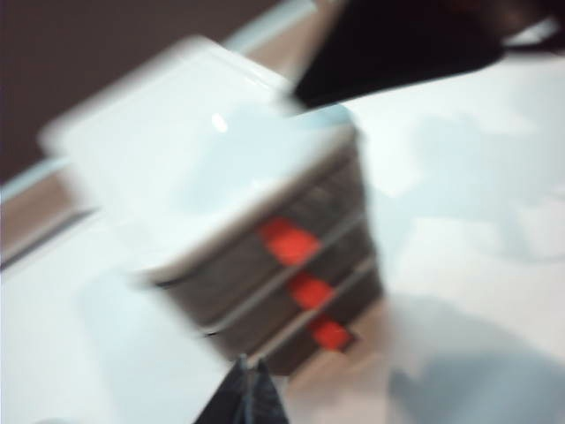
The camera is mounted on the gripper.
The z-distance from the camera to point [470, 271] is 11.5 in.
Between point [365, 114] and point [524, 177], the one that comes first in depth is point [524, 177].
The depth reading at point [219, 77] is 9.5 in.
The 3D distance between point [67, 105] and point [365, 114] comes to 14.7 in.
